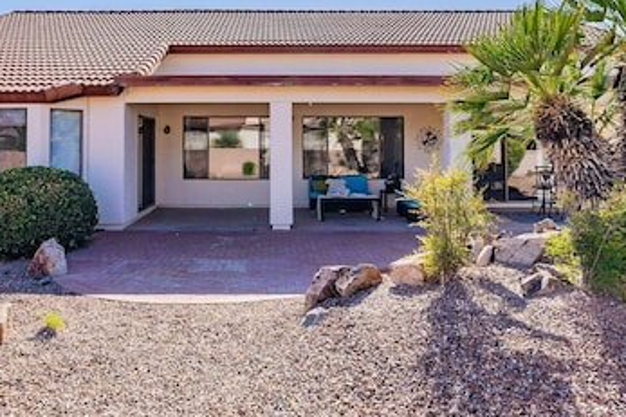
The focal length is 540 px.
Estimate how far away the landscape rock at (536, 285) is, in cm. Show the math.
Edges: (519, 287), (557, 279)
Physical size ≈ 39.3 cm
Size in the image = √((557 − 519)² + (287 − 279)²) = 39 px
Distance from the camera = focal length × physical size / size in the image = 540 × 39.3 / 39 = 544.2 cm
